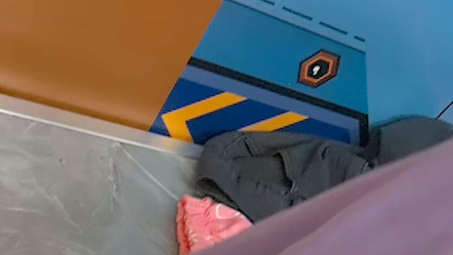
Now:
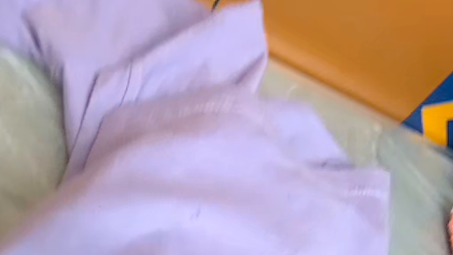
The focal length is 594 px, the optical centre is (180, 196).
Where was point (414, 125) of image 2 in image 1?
[159, 130]
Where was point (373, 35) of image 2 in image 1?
[99, 66]
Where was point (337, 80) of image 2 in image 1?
[83, 105]
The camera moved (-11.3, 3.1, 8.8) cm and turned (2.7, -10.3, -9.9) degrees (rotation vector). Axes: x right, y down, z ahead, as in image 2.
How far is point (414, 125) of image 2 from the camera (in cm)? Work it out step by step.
Same point in image 1: (159, 130)
Lens distortion: small, but non-square pixels can throw off triangulation
Depth ~ 54.1 cm
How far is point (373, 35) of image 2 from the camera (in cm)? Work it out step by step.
Same point in image 1: (99, 66)
Lens distortion: small, but non-square pixels can throw off triangulation
Depth ~ 48.0 cm
